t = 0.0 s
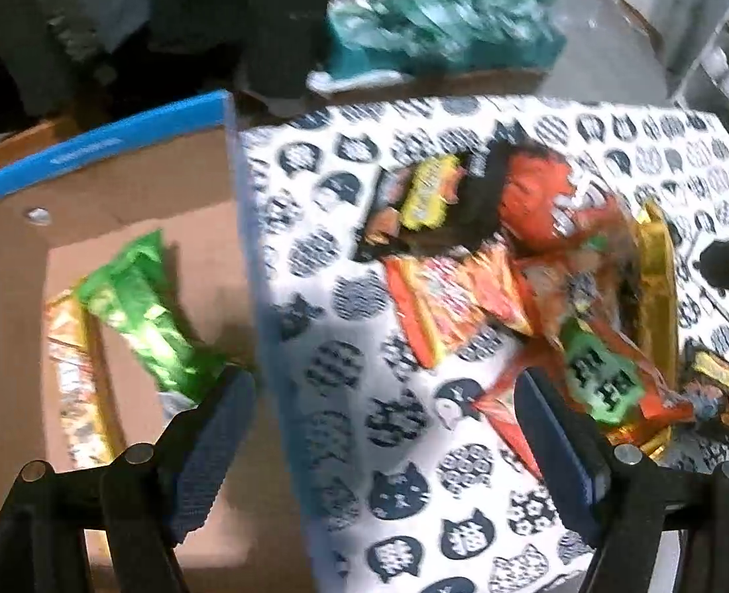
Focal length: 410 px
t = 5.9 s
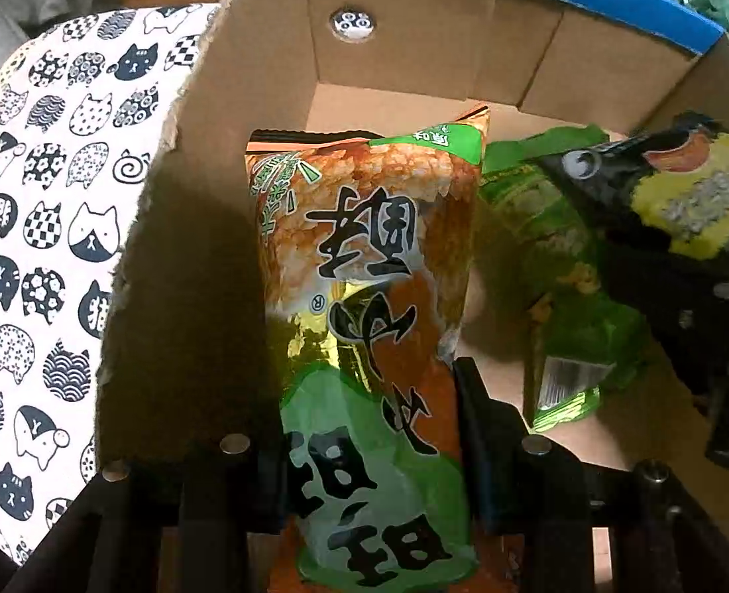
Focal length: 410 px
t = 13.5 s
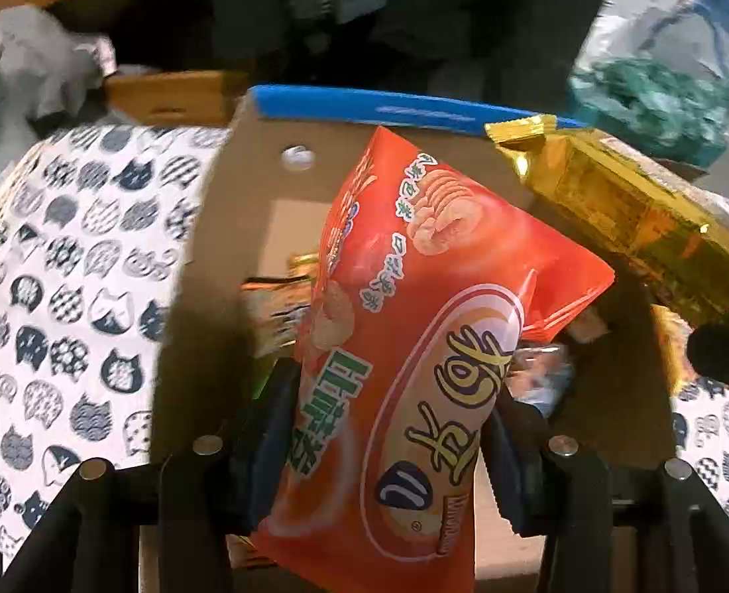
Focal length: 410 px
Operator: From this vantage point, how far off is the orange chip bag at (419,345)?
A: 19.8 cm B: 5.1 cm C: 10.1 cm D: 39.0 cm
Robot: C: 10.1 cm
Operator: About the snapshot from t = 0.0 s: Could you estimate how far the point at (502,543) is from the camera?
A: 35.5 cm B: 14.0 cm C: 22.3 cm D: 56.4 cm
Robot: C: 22.3 cm
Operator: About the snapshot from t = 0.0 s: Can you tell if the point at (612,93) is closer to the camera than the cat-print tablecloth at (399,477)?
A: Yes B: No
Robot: B: No
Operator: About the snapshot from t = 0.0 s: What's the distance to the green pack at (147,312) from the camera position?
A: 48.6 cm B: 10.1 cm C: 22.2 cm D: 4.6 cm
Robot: C: 22.2 cm
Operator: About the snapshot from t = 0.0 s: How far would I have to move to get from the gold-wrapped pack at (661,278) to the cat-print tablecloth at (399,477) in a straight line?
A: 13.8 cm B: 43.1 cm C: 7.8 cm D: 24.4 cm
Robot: D: 24.4 cm
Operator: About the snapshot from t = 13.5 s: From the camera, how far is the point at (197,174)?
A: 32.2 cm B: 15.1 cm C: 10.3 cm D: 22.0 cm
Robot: A: 32.2 cm
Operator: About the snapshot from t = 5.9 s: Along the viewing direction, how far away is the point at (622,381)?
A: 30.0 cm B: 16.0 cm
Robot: B: 16.0 cm
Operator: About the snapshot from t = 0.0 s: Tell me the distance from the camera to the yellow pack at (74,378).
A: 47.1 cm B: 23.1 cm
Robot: B: 23.1 cm
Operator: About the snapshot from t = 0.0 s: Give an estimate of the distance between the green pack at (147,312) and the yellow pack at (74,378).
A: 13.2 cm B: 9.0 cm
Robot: B: 9.0 cm
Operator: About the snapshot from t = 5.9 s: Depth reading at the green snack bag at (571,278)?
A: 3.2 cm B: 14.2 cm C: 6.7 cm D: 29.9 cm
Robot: B: 14.2 cm
